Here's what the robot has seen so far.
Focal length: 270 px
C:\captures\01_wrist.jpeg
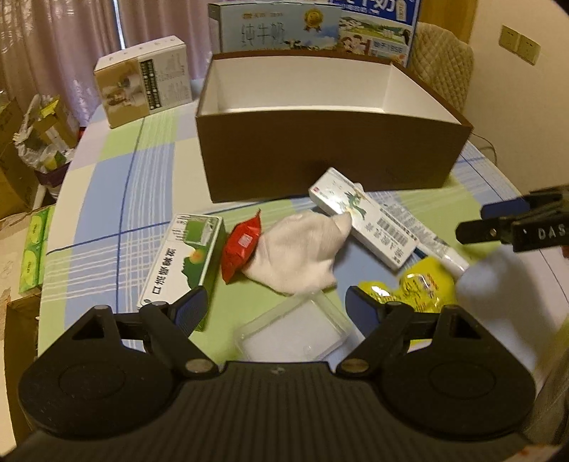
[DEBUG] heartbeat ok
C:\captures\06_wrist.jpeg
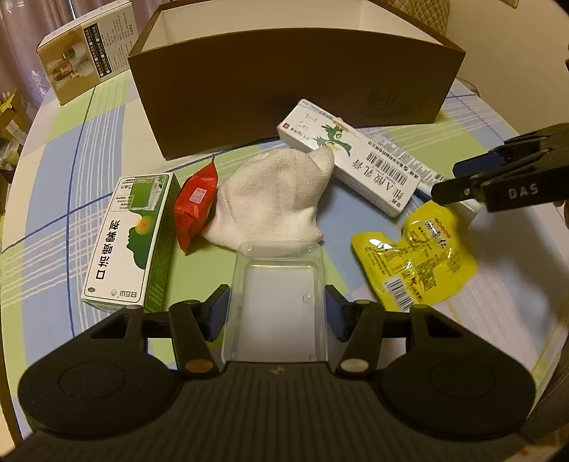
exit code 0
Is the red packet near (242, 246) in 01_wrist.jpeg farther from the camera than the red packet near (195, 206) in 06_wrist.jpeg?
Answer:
yes
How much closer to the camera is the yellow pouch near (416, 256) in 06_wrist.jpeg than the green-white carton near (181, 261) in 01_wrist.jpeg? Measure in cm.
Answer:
5.1 centimeters
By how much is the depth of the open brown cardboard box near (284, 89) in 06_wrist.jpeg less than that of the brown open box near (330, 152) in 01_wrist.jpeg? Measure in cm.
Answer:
6.4 centimeters
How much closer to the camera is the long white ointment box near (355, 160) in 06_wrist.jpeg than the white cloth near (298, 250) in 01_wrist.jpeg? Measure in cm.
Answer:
3.3 centimeters
